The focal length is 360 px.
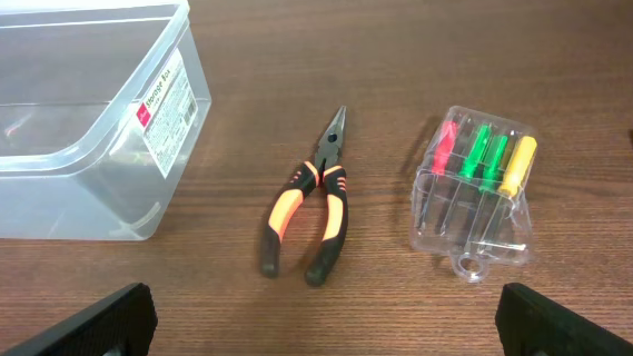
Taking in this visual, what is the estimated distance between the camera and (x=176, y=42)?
266mm

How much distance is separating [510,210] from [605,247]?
5.8 cm

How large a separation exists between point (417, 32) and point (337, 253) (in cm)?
29.8

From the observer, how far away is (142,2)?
29.8 centimetres

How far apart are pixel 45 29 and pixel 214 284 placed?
285mm

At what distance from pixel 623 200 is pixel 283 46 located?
0.353 meters

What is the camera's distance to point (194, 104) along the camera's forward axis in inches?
12.29

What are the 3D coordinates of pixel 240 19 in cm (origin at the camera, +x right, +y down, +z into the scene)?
(-10.1, -21.3, 48.0)

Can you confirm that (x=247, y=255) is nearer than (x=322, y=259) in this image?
No

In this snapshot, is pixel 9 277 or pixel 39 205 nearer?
pixel 39 205

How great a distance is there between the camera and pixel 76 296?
0.796 feet

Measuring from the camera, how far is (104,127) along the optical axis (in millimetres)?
196

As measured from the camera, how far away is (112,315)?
79 mm

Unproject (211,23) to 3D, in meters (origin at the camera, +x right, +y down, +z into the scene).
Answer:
(-0.140, -0.207, 0.479)

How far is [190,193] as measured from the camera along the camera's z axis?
290 mm

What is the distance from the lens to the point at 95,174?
20.1cm

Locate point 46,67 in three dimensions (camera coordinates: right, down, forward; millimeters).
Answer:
(-270, -111, 359)

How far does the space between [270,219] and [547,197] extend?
19.6cm

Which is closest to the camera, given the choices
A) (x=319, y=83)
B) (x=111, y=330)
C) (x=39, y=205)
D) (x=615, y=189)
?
(x=111, y=330)

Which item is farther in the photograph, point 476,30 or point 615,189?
point 476,30

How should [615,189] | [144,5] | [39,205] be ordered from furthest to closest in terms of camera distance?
[144,5]
[615,189]
[39,205]

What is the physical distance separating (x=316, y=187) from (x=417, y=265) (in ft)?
0.310

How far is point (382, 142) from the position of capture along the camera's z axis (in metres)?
0.304
